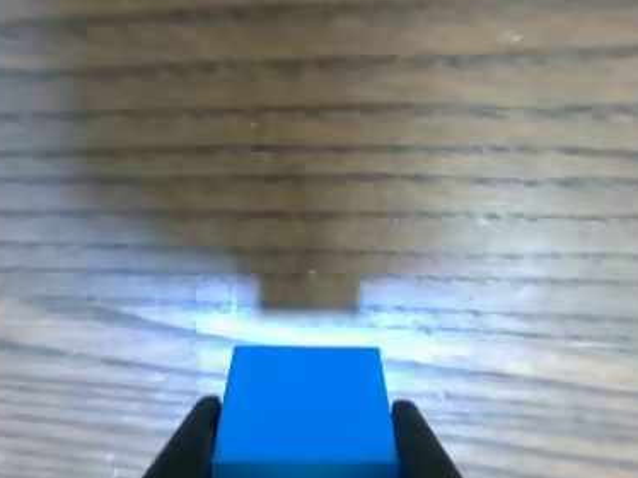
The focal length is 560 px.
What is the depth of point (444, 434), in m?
0.15
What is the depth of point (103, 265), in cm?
12.6
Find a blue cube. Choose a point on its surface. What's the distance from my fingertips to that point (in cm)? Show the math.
Where the fingertips would meet: at (304, 430), depth ≈ 9.9 cm
Blue cube: at (302, 443), depth ≈ 7.7 cm
Ahead = object depth - fingertip depth = 7.7 - 9.9 = -2.2 cm
Right of the fingertips ≈ 0.0 cm
Down from the fingertips ≈ -0.5 cm
Distance = √(ahead² + right² + down²) = √((-2.2)² + 0.0² + (-0.5)²) = 2.3 cm
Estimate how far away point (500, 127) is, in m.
0.11
